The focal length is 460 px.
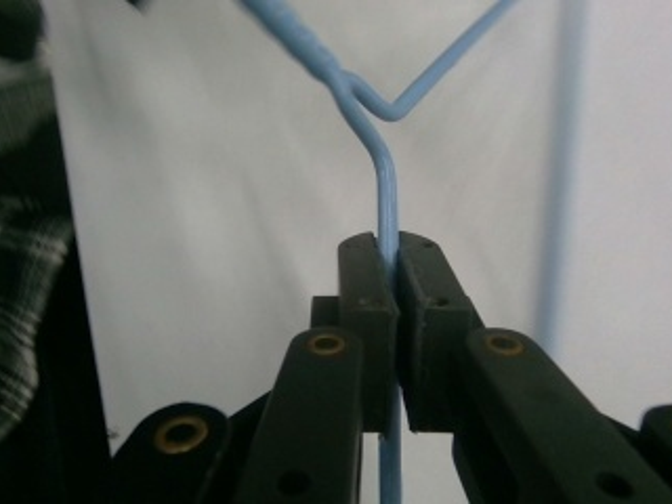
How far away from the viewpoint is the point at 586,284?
0.562 ft

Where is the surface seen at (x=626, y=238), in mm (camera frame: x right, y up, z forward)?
(115, 5, 179)

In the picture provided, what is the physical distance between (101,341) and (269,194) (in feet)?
0.269

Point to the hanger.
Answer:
(381,198)

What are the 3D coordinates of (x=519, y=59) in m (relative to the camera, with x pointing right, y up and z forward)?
(0.087, 0.091, 0.213)

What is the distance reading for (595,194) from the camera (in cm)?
18.6

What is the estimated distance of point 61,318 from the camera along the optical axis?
0.652ft

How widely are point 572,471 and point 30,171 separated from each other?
1.064 ft

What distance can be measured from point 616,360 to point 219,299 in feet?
0.474

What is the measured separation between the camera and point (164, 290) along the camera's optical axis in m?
0.169

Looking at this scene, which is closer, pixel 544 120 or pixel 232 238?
pixel 232 238

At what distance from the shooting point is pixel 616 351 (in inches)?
6.36

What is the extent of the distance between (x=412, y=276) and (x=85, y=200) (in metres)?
0.151

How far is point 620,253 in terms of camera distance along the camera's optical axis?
176mm

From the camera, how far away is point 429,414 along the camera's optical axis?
8.0cm

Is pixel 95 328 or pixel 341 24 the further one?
pixel 341 24

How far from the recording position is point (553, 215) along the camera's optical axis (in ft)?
0.598

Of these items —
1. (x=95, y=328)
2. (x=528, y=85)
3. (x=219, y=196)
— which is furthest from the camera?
(x=528, y=85)
